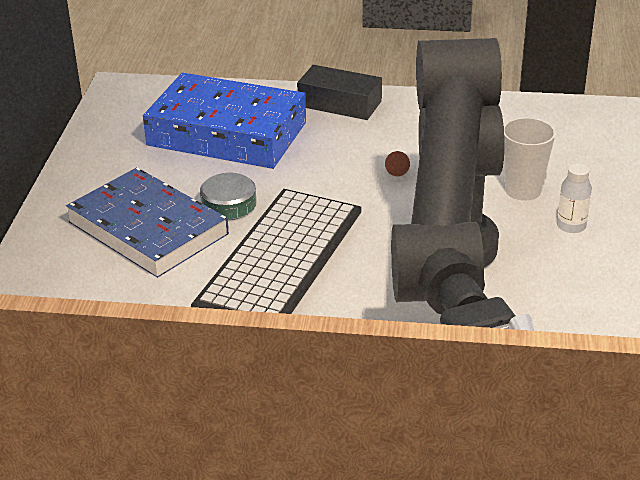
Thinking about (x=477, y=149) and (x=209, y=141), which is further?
(x=209, y=141)

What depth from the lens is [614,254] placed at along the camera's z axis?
5.700 feet

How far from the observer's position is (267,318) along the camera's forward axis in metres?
1.036

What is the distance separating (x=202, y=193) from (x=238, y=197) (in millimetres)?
57

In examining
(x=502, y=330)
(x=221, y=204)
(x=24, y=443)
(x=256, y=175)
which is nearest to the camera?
(x=502, y=330)

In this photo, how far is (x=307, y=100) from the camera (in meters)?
2.072

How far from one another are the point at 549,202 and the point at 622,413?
842 millimetres

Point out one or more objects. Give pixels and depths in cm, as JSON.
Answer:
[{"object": "ball", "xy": [397, 163], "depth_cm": 188.2}, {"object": "box", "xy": [225, 119], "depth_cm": 194.3}]

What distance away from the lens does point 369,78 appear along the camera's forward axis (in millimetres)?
2065

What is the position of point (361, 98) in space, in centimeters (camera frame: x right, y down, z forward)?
(7.0, -23.7, 202.6)

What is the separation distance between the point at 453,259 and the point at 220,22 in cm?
278.2

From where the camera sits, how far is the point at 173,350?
1055 millimetres

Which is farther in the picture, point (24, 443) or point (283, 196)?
point (283, 196)

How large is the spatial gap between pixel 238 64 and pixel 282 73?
0.154 metres

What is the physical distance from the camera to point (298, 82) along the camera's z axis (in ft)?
6.754

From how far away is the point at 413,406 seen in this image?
1.059m

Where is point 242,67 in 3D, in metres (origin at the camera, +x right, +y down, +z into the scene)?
(-0.244, -0.544, 3.811)

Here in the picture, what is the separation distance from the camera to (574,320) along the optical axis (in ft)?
5.324
